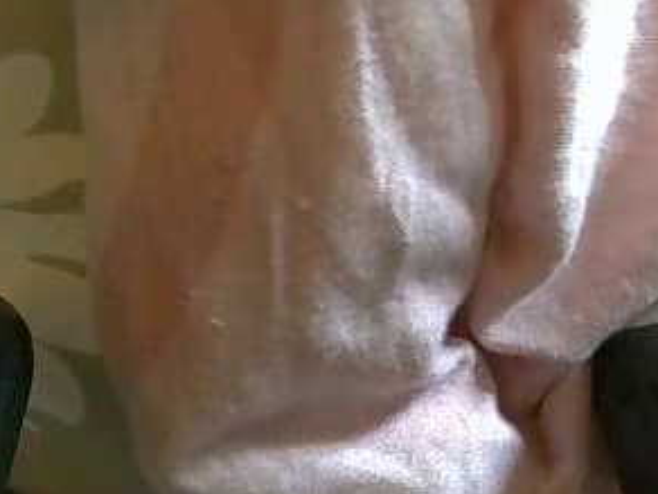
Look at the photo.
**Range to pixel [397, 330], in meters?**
0.082 meters

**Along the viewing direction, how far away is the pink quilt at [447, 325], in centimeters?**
8.9 centimeters

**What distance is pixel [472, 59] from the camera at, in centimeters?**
7.4 centimeters

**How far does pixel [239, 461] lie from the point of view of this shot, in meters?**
0.089 meters

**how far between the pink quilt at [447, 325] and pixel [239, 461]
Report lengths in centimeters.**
2.5 centimeters

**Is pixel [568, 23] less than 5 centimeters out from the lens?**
No

